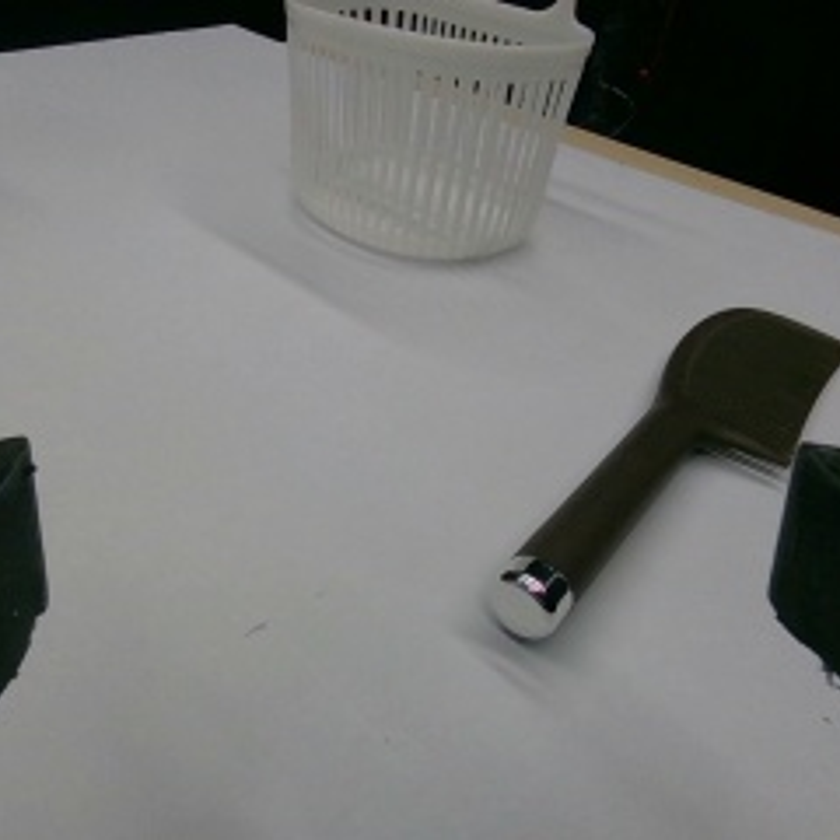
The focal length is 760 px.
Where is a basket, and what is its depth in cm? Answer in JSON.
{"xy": [432, 78], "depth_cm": 29.1}
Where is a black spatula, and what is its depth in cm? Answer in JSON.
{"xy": [754, 362], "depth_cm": 28.4}
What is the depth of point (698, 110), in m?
1.77
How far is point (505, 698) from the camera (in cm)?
17.8
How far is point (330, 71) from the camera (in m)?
0.32
